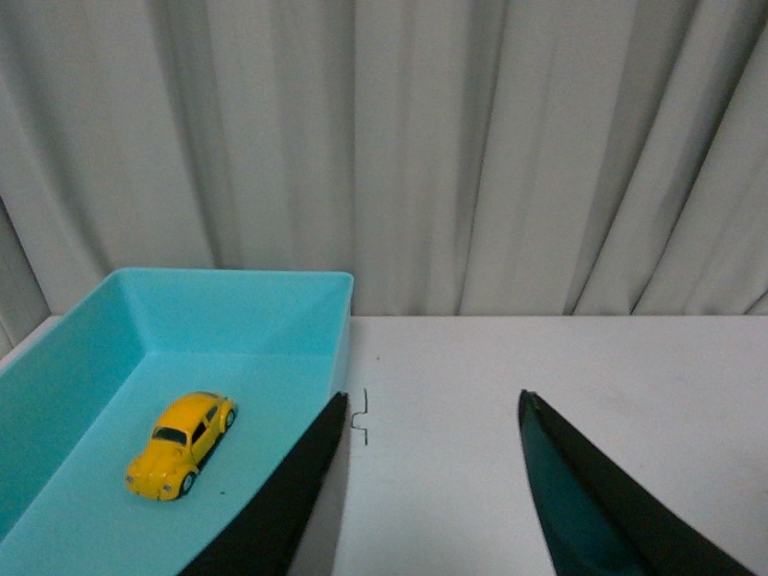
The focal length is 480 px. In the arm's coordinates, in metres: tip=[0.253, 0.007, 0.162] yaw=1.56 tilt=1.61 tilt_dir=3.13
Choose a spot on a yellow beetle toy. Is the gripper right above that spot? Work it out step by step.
Yellow beetle toy: pixel (180, 444)
Where the gripper would land: below the image
Offset right in the image ≈ -0.162 m
Offset up in the image ≈ 0.197 m
Image right, in the arm's axes = (cos(yaw), sin(yaw)) = (cos(1.56), sin(1.56)) = (0.011, 1.000)
Image up, in the arm's axes = (-sin(yaw), cos(yaw)) = (-1.000, 0.011)
Move = offset right × image right + offset up × image up = -0.162 × (0.011, 1.000) + 0.197 × (-1.000, 0.011) = (-0.199, -0.160) m
Goal = tip + move = (0.253, 0.007) + (-0.199, -0.160) = (0.054, -0.153) m
Distance to move = √((-0.199)² + (-0.160)²) = 0.255 m
Lined up (within 0.02 m)? 0.255 ≥ 0.02, so no
